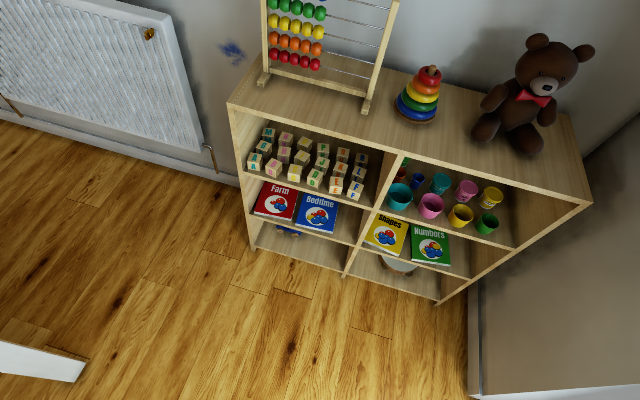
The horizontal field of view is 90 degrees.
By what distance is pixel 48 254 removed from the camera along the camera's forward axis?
4.708 ft

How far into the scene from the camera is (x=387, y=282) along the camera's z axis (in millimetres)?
1452

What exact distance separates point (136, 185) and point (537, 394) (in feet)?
6.263

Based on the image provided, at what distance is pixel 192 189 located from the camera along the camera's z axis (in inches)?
67.12

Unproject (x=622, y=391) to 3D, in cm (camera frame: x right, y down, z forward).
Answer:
(72.5, 45.9, 76.5)

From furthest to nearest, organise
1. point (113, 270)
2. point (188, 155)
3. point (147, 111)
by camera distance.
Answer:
point (188, 155), point (113, 270), point (147, 111)

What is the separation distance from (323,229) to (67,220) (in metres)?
1.264

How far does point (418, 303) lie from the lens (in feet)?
4.906

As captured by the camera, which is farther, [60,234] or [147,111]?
[60,234]

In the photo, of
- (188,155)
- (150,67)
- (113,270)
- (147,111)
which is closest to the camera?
(150,67)

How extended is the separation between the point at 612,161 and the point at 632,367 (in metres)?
0.557

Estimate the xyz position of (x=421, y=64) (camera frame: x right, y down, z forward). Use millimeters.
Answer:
(301, -402, 946)

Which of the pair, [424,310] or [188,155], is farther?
[188,155]

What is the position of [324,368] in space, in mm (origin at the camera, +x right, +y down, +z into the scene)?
(18, 688, 1303)

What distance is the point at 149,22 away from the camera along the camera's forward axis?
97.7 cm

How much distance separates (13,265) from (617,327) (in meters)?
2.153

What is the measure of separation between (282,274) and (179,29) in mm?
1059

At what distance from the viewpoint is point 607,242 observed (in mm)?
875

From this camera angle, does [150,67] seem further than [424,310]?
No

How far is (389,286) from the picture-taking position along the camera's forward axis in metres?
1.452

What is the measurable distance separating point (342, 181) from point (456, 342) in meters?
0.969

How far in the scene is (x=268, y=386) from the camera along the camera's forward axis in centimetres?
124.7

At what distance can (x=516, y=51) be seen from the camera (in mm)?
851
